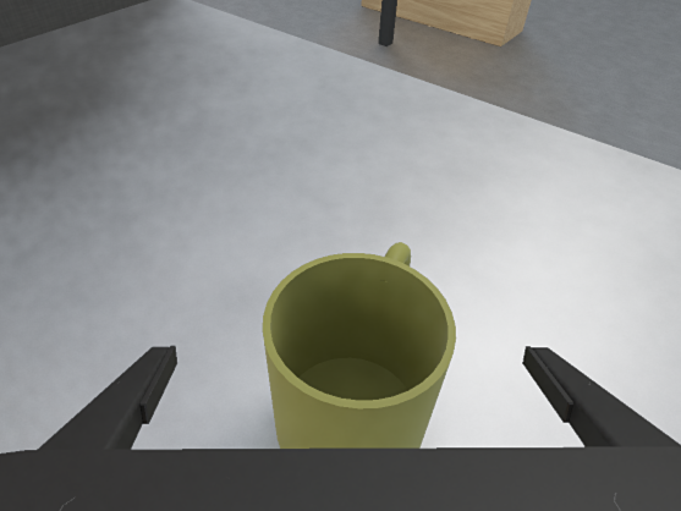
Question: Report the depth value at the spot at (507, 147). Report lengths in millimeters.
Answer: 426 mm

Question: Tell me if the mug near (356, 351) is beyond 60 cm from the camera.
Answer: no

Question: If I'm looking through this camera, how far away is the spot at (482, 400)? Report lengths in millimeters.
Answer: 254 mm

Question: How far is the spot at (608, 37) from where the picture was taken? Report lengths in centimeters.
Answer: 224.6 cm

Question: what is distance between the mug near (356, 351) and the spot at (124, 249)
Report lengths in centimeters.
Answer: 17.3 cm

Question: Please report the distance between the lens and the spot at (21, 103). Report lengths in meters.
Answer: 0.454 m

